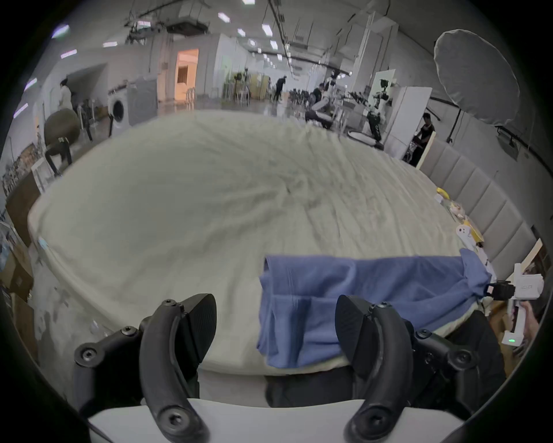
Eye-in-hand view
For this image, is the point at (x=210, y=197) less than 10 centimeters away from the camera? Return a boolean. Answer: False
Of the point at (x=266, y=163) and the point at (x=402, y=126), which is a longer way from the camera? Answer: The point at (x=402, y=126).
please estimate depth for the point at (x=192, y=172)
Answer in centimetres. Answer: 30.1 centimeters.
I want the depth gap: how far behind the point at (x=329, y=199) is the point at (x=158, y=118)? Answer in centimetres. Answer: 32.5 centimeters.
